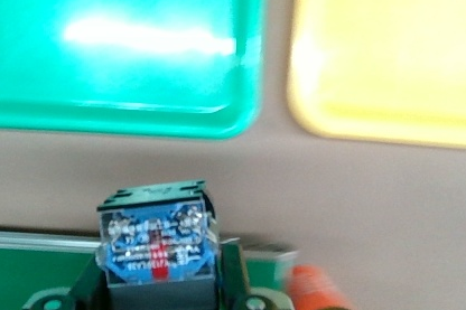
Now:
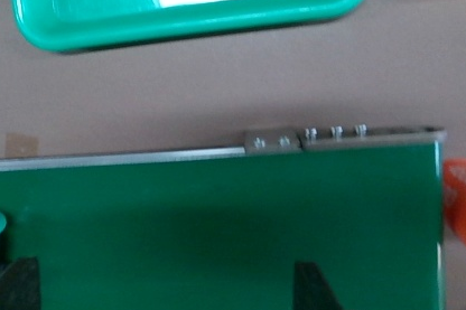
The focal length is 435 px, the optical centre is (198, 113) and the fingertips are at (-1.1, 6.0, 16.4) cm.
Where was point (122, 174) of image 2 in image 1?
[8, 258]
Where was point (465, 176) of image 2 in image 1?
[307, 282]
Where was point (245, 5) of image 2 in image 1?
[148, 117]
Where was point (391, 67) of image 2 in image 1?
[260, 184]
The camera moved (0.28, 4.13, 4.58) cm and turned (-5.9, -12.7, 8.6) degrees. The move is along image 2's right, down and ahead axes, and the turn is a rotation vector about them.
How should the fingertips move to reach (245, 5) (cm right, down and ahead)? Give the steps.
In image 1: (148, 117)
Lens distortion: small
Corrected for the turn = (148, 117) rotated by (5.9, 12.7, -8.6) degrees = (242, 72)
Disparity in y = 72 − 5 = 67 px
Pixels from centre = 72 − 113 = -41 px
Depth = (focal length × move down − pixels from centre × move ahead) ÷ disparity = (435 × 4.13 − (-41) × 4.58) ÷ 67 = (1796.55 − (-187.78)) ÷ 67 = 1984.33 ÷ 67 = 29.6 cm
Right of the camera = (x − centre x) × depth ÷ focal length = (245 − 198) × 29.6 ÷ 435 = 3.2 cm
Down from the camera = (y − centre y) × depth ÷ focal length = (5 − 113) × 29.6 ÷ 435 = -7.3 cm
From the fingertips = (right, down, depth) − fingertips = (3.2, -7.3, 29.6) − (-1.1, 6.0, 16.4) = (4.3, -13.3, 13.2) cm
Is that point where the fingertips would close? no
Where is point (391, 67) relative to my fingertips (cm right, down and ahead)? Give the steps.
In image 1: (260, 184)
Lens distortion: small
Corrected for the turn = (260, 184) rotated by (5.9, 12.7, -8.6) degrees = (369, 123)
Disparity in y = 123 − 67 = 56 px
Pixels from centre = 123 − 113 = 10 px
Depth = (focal length × move down − pixels from centre × move ahead) ÷ disparity = (435 × 4.13 − 10 × 4.58) ÷ 56 = (1796.55 − 45.8) ÷ 56 = 1750.75 ÷ 56 = 31.3 cm
Right of the camera = (x − centre x) × depth ÷ focal length = (391 − 198) × 31.3 ÷ 435 = 13.9 cm
Down from the camera = (y − centre y) × depth ÷ focal length = (67 − 113) × 31.3 ÷ 435 = -3.3 cm
From the fingertips = (right, down, depth) − fingertips = (13.9, -3.3, 31.3) − (-1.1, 6.0, 16.4) = (15.0, -9.3, 14.9) cm
Is that point where the fingertips would close? no
